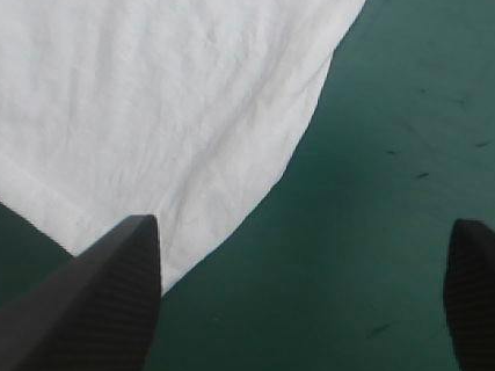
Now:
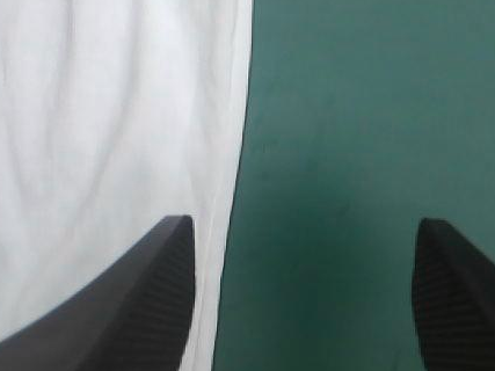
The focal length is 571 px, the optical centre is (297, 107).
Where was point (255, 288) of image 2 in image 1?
[382, 182]
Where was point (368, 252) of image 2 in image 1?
[491, 185]
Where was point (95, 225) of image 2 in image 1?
[263, 81]
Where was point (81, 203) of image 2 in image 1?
[256, 58]
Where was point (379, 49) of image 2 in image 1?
out of view
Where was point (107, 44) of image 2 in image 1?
out of view
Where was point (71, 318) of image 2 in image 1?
on the gripper
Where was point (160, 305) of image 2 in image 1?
on the gripper
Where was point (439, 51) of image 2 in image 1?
out of view
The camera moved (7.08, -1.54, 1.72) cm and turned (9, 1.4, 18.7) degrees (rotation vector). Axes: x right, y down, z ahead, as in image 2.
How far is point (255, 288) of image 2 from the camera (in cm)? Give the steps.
Match in image 1: (382, 182)
Lens distortion: small
Without the rotation = (382, 182) rotated by (-9, -1.4, -18.7) degrees = (405, 244)
Parallax in x = 405 - 255 = 150 px
Pixels from centre = 405 - 297 = 108 px
Depth = (focal length * move right - pixels from centre * move ahead) / parallax = (571 * 7.08 - 108 * 1.72) / 150 = (4042.68 - 185.76) / 150 = 3856.92 / 150 = 25.7 cm
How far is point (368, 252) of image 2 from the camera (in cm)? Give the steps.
Match in image 1: (491, 185)
Lens distortion: small
Without the rotation = (491, 185) rotated by (-9, -1.4, -18.7) degrees = (510, 210)
Parallax in x = 510 - 368 = 142 px
Pixels from centre = 510 - 297 = 213 px
Depth = (focal length * move right - pixels from centre * move ahead) / parallax = (571 * 7.08 - 213 * 1.72) / 142 = (4042.68 - 366.36) / 142 = 3676.32 / 142 = 25.9 cm
